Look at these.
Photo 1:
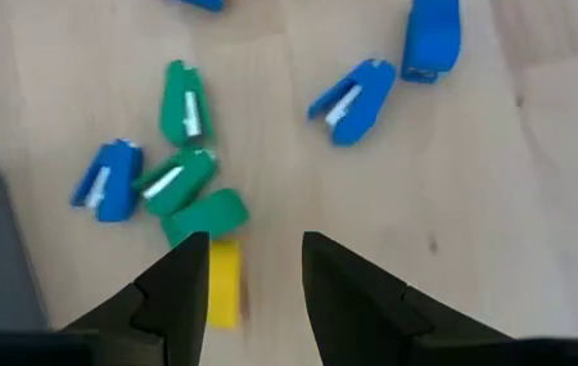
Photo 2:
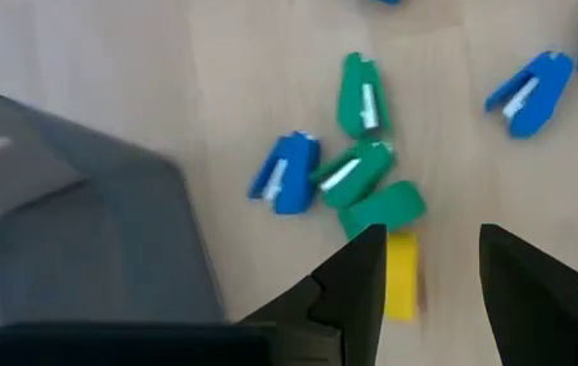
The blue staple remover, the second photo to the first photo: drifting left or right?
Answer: Left
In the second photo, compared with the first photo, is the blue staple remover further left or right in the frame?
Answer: Right
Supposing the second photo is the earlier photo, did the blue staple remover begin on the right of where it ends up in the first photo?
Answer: Yes
